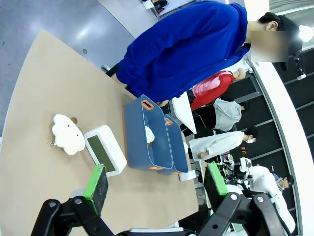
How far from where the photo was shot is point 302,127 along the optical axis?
11.492ft

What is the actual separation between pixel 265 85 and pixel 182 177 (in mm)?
4742

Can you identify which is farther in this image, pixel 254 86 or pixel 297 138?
pixel 254 86

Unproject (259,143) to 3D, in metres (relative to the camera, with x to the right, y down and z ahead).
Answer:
(2.803, 0.616, 4.270)

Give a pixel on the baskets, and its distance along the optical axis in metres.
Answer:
(139, 133), 0.604 metres

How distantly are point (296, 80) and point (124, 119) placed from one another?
531.1 cm

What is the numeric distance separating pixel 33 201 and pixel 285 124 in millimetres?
5033

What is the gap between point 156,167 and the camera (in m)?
0.616

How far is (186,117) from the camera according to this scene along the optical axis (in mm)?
1683

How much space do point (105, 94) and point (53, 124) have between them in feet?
0.857

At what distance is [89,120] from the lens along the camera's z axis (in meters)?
0.509

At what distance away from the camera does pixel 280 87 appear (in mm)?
4140

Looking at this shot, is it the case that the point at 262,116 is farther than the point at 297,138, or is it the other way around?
the point at 262,116

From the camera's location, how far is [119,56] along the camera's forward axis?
257.4 centimetres

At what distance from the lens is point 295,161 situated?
335.1cm

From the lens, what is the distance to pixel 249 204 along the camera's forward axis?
3.60 inches

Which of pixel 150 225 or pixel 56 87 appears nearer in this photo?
pixel 56 87

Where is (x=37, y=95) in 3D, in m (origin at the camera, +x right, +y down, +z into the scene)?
(-0.289, -0.061, 0.363)
